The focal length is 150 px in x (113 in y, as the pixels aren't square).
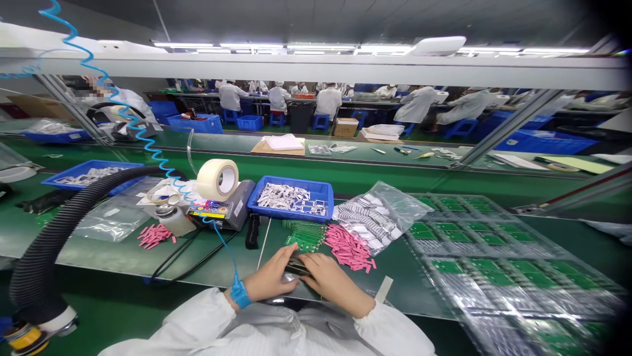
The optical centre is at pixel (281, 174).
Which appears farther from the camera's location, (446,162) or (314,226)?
(446,162)

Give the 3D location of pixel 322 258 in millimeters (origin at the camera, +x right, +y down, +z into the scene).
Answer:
(90, 246, 342)

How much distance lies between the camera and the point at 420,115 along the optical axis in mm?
3237

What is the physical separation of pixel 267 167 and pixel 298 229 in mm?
1065

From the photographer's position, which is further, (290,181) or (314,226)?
(290,181)

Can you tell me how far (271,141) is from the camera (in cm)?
103.3

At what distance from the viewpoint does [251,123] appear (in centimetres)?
360.0

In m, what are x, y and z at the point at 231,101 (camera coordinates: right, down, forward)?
(-1.114, -2.165, 3.379)

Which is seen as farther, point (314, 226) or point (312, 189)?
point (312, 189)

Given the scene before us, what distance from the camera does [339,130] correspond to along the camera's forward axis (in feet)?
10.48

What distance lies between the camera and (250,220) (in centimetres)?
46.7

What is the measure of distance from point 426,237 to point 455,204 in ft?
0.86

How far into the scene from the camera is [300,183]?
22.70 inches

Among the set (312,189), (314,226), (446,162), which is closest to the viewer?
(314,226)

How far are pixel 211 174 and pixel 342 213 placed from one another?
1.366 ft

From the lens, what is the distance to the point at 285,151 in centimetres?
90.5

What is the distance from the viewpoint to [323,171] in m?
1.22

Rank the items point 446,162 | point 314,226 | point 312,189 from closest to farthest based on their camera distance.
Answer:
point 314,226, point 312,189, point 446,162

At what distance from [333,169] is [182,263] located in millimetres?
1039

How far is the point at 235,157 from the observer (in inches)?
60.81

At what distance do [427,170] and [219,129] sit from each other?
2.48m

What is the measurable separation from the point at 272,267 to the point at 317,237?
0.538ft

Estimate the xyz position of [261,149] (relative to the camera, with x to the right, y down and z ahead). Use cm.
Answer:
(-12.8, -20.9, 94.8)
